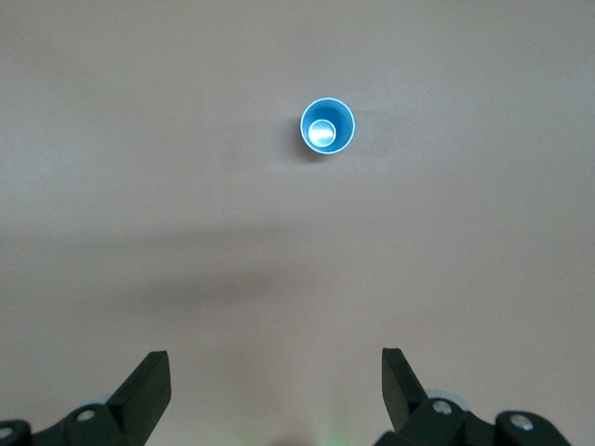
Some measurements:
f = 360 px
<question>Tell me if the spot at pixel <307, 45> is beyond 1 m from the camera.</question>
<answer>No.</answer>
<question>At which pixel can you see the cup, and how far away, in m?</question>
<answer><327, 126>, 0.619 m</answer>
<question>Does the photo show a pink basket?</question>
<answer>No.</answer>
